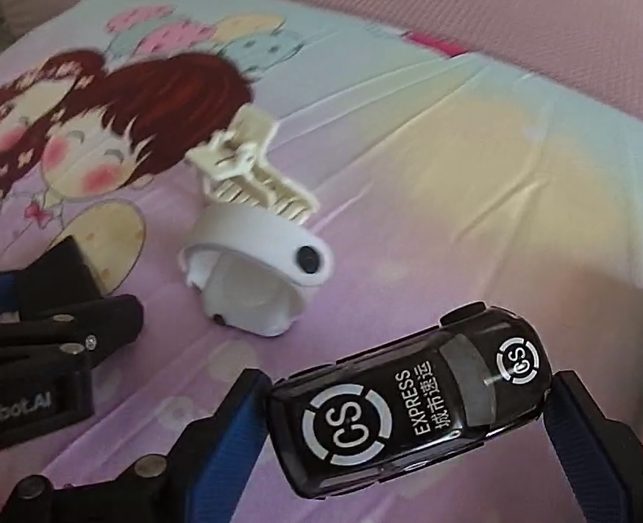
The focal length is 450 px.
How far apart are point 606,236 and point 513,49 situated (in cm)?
19.8

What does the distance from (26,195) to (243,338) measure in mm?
178

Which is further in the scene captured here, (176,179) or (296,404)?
(176,179)

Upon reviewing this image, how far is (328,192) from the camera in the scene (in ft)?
0.681

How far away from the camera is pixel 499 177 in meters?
0.205

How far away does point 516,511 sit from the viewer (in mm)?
123

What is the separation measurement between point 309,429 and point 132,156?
7.97 inches

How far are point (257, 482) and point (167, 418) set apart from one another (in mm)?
42

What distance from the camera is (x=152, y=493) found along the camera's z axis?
0.069m

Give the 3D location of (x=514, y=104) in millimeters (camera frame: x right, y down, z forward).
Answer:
(113, -95, 242)

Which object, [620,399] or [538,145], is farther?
[538,145]

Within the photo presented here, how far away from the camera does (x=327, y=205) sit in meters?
0.204

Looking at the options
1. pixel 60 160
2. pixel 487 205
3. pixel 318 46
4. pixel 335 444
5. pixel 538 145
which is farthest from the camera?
pixel 318 46

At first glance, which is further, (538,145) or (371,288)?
(538,145)

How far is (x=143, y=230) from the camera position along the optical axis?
20.8cm

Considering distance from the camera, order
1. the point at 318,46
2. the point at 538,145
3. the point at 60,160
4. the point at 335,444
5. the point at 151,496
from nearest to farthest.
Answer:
the point at 151,496 → the point at 335,444 → the point at 538,145 → the point at 60,160 → the point at 318,46

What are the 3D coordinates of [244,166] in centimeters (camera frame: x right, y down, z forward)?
(-3.0, -3.6, 17.0)

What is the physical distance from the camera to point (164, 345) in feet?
0.571

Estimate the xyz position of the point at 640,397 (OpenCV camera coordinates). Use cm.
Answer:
(11.9, 5.4, 13.6)

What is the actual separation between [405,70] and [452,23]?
0.358 feet

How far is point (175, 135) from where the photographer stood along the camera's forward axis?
0.243 meters

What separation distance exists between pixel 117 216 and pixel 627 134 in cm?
29.7

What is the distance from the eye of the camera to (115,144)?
9.69 inches
